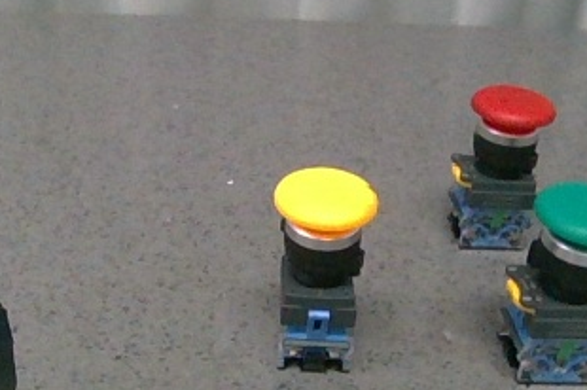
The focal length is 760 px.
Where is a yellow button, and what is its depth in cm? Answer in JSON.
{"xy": [320, 199], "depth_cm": 27.5}
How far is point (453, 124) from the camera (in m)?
0.500
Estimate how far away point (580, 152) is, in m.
0.472
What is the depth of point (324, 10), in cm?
67.0
